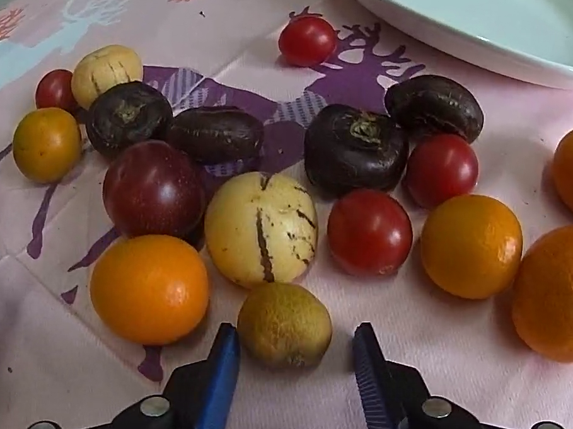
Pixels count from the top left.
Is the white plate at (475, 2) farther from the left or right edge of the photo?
left
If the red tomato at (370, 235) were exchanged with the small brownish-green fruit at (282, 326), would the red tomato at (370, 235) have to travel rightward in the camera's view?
no
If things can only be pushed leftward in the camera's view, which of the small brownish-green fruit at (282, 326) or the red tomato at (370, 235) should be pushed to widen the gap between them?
the small brownish-green fruit
